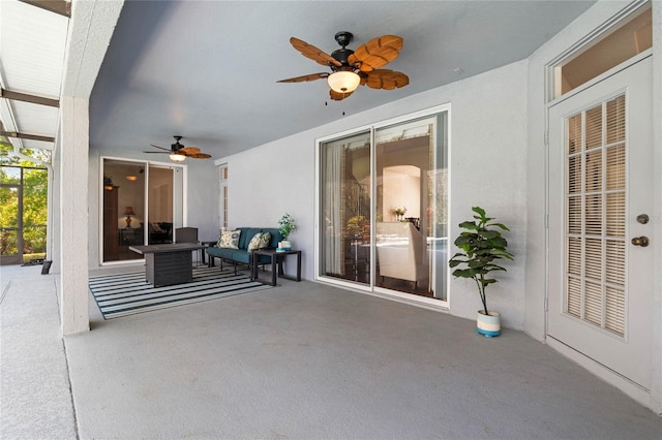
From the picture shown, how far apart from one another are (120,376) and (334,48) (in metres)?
3.21

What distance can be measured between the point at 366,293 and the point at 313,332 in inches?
65.5

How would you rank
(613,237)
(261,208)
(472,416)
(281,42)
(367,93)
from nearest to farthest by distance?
(472,416) → (613,237) → (281,42) → (367,93) → (261,208)

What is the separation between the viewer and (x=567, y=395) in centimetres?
200

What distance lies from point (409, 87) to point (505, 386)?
321 cm

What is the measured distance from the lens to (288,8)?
230 centimetres

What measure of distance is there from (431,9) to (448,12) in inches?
5.6

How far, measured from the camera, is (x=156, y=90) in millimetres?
3770

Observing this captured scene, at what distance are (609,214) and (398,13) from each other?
85.6 inches

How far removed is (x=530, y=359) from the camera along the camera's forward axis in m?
2.49

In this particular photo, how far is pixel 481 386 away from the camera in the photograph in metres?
2.08

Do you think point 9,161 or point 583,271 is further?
point 9,161

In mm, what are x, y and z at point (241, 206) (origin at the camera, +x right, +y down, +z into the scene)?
(-2134, -333, 7336)

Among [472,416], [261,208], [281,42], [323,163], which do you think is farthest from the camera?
[261,208]

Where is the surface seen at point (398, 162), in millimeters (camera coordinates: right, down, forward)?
(952, -807, 4324)

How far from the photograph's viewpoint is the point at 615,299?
2.19 m

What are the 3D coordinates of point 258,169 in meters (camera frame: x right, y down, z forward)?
(-1.61, -1.11, 6.81)

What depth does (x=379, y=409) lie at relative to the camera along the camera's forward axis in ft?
6.00

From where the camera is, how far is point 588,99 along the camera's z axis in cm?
240

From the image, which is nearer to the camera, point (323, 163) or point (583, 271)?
point (583, 271)

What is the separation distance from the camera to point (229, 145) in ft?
21.9

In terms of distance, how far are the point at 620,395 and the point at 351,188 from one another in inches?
148

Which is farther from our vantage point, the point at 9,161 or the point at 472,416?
the point at 9,161
